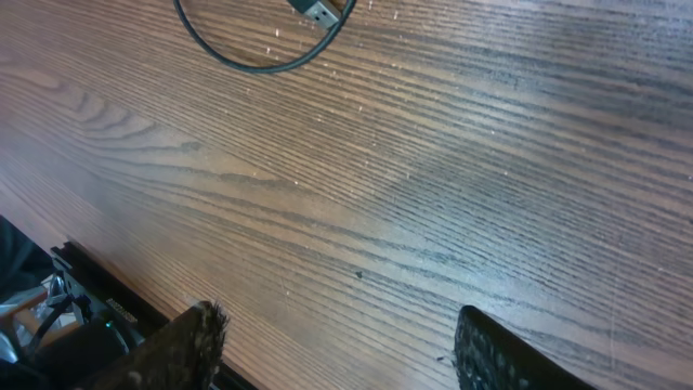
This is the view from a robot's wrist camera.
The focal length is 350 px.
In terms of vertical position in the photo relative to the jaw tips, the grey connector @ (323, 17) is further up.
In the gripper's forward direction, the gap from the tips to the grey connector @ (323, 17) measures 0.11 m.
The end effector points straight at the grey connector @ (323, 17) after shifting 0.01 m left and 0.08 m up.
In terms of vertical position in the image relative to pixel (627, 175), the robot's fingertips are further down.
